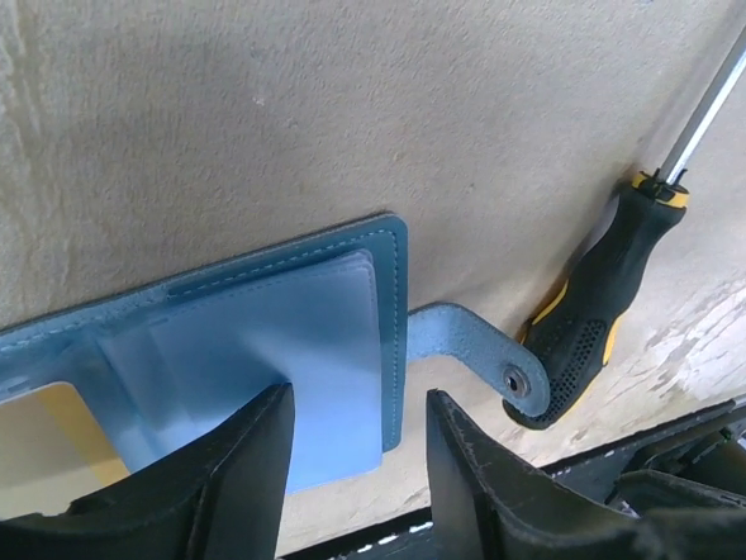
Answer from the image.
Align with the yellow-handled screwdriver: left or right? Answer in a sentence. I'd say right.
find the forward offset of the yellow-handled screwdriver from the fingertips along the gripper's pointing direction
Tell me briefly. About 0.036 metres, forward only.
